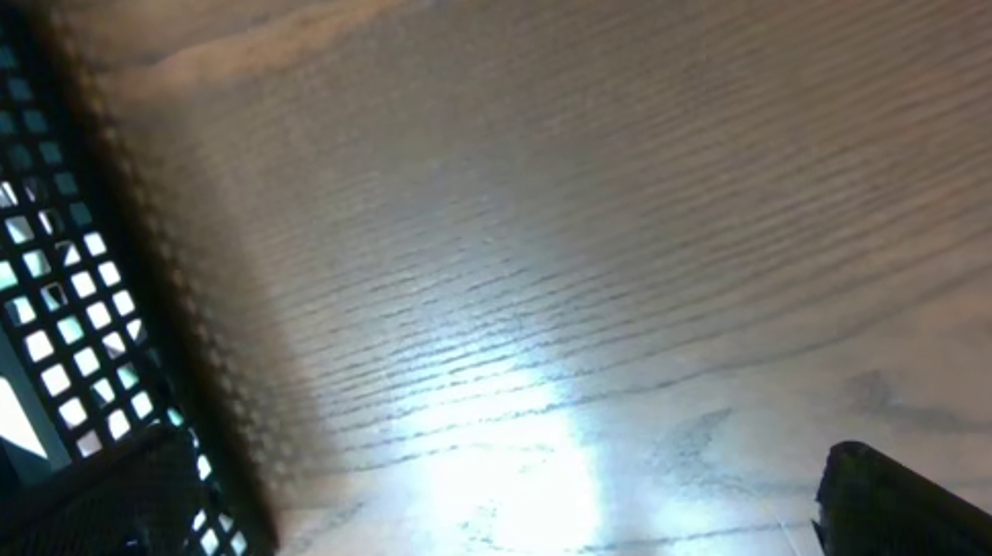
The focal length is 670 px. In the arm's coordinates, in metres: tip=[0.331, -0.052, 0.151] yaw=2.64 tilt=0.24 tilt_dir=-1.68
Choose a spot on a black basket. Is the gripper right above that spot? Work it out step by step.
Black basket: pixel (7, 279)
Where the gripper would land: (544, 246)
Error right in the picture ≈ -0.165 m
Error up in the picture ≈ -0.001 m
Picture right, in the arm's axes = (cos(yaw), sin(yaw)) = (cos(2.64), sin(2.64)) = (-0.877, 0.481)
Picture up, in the arm's axes = (-sin(yaw), cos(yaw)) = (-0.481, -0.877)
Move = error right × picture right + error up × picture up = -0.165 × (-0.877, 0.481) + (-0.001) × (-0.481, -0.877) = (0.145, -0.078) m
Goal = tip + move = (0.331, -0.052) + (0.145, -0.078) = (0.476, -0.130) m
Distance to move = √(0.145² + (-0.078)²) = 0.165 m
Lined up (within 0.02 m)? 0.165 ≥ 0.02, so no
